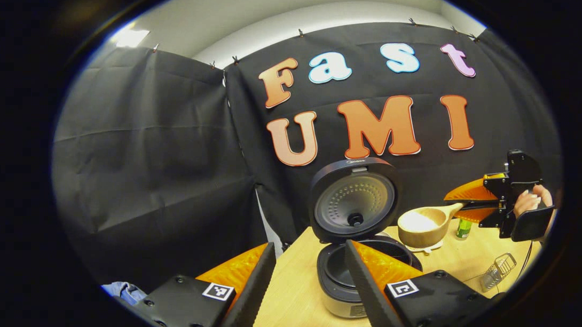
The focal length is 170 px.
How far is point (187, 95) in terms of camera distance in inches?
31.01

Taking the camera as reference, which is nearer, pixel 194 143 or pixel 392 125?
pixel 392 125

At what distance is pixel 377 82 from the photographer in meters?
0.655

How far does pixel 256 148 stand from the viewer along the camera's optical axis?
110.6cm

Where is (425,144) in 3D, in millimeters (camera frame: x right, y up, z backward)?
(599, 105, -587)

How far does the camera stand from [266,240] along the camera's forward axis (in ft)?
3.785

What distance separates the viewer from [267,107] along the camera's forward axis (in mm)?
1000

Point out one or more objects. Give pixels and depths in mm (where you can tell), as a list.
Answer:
- wire holder (499, 269)
- rice cooker (343, 289): 238 mm
- green bottle (463, 228)
- wooden table (293, 308)
- wooden spoon (423, 225)

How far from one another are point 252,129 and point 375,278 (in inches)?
43.83

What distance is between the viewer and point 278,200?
3.808 ft

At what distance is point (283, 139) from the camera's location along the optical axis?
38.52 inches

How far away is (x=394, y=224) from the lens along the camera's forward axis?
696 mm

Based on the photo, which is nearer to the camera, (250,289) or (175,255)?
(250,289)

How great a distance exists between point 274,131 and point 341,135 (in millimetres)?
405

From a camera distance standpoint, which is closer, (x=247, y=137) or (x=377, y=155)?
(x=377, y=155)

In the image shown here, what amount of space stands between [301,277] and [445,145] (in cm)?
86.4

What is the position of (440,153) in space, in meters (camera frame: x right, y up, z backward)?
(0.673, 0.061, -0.551)

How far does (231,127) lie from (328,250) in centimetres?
102.8
